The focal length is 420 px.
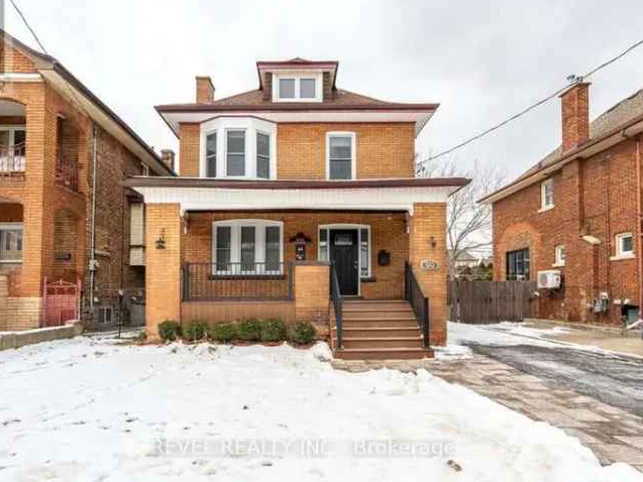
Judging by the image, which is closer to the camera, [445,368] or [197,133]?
[445,368]

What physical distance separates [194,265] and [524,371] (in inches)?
322

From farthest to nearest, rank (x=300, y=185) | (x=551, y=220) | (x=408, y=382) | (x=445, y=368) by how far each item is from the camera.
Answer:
(x=551, y=220) > (x=300, y=185) > (x=445, y=368) > (x=408, y=382)

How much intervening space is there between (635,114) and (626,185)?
3.04 meters

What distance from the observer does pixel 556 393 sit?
629cm

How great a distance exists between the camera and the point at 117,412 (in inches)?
183

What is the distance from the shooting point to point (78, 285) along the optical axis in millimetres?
11778

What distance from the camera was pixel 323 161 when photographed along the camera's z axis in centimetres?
1311

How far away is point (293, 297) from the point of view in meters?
10.4

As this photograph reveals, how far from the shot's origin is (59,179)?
1195 cm

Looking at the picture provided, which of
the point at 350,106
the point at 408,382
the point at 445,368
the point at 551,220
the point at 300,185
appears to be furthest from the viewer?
the point at 551,220

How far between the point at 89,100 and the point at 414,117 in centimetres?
979

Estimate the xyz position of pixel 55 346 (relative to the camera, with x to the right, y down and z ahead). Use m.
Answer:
(-6.14, 2.43, 9.36)

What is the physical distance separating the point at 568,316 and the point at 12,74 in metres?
19.8

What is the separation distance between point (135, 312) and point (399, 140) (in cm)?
1123

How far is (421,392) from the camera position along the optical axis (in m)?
6.00

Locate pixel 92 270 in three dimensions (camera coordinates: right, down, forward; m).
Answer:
(-7.29, 0.95, 12.98)

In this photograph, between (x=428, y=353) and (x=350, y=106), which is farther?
(x=350, y=106)

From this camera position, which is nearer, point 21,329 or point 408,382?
point 408,382

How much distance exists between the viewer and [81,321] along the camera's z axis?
39.6 ft

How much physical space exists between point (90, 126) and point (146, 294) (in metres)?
6.72

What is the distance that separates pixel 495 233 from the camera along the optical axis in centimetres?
2287

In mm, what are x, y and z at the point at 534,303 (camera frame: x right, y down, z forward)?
(8843, 2587, 17843)
